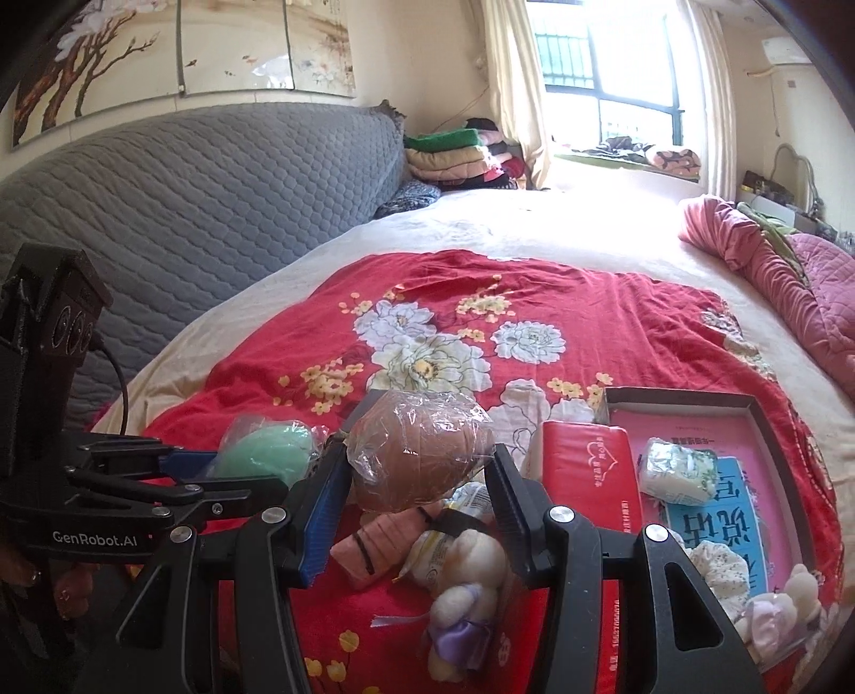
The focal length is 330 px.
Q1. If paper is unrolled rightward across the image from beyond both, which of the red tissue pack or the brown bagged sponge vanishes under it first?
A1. The brown bagged sponge.

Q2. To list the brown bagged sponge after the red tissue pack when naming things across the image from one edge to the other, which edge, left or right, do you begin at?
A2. Right.

